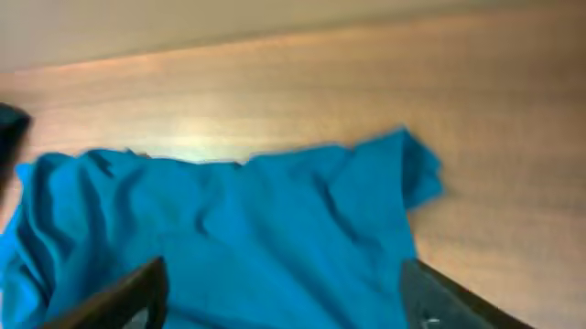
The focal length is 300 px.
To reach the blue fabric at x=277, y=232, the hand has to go left.
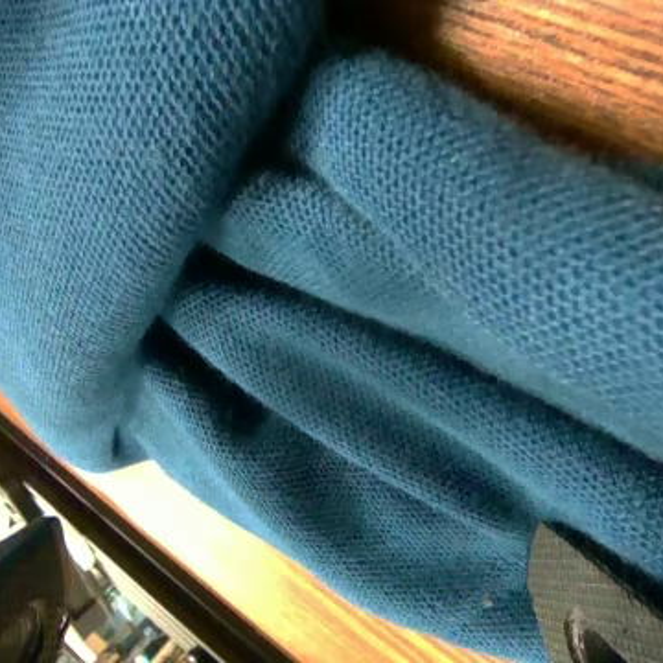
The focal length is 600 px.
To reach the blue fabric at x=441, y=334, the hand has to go right.
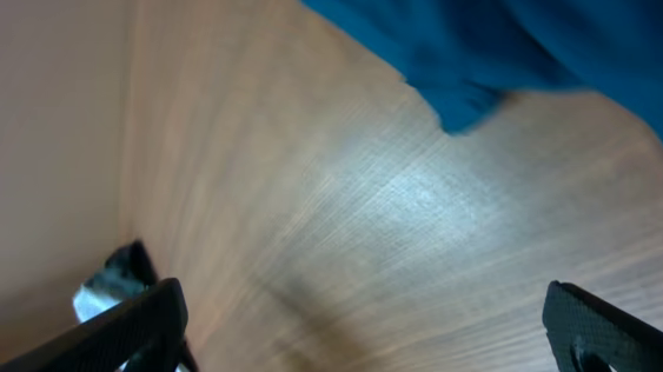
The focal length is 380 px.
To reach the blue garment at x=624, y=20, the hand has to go right.
